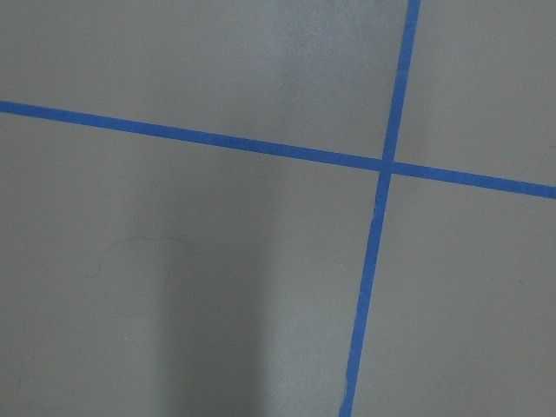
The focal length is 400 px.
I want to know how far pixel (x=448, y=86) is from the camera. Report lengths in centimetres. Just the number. 33.0
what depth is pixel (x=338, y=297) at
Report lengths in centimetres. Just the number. 33.8
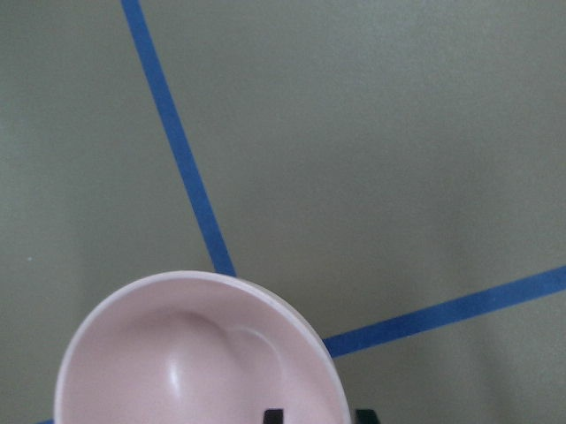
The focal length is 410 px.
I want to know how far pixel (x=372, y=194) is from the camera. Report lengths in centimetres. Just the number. 19.5
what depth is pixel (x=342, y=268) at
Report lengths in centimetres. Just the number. 20.0
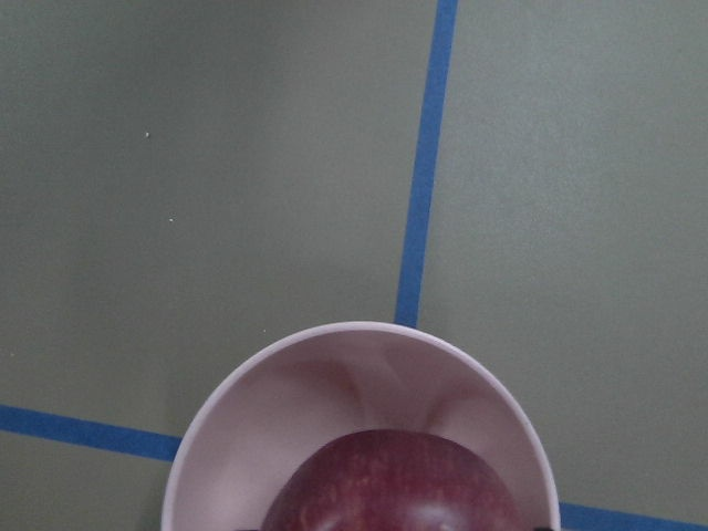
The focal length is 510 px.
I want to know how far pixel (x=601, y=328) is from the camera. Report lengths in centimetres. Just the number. 22.2
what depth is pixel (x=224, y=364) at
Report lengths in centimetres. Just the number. 21.5
